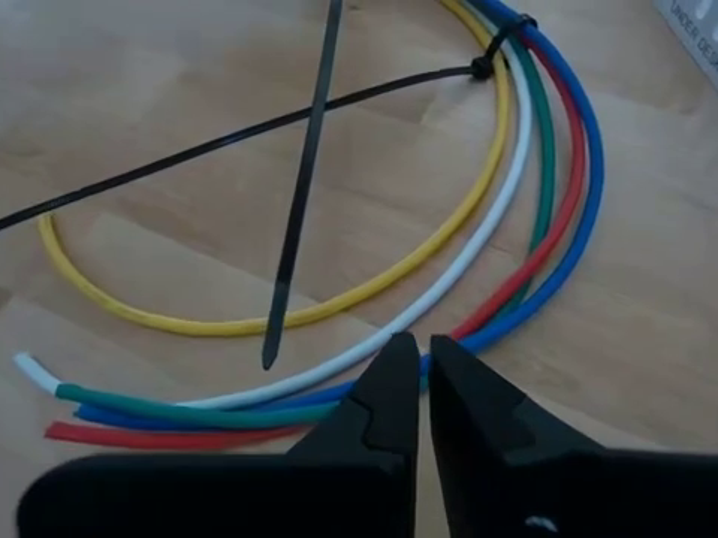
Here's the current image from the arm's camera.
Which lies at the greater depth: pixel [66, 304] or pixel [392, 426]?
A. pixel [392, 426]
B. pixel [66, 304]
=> B
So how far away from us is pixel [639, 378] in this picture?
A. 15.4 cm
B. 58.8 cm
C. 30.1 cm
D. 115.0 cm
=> A
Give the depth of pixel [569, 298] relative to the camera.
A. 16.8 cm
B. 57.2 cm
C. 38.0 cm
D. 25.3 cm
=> A
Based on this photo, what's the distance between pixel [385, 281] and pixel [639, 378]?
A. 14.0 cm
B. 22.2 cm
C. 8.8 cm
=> C
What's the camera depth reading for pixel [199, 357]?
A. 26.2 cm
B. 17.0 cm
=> B
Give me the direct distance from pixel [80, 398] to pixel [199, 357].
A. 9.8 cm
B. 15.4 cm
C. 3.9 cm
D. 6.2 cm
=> C
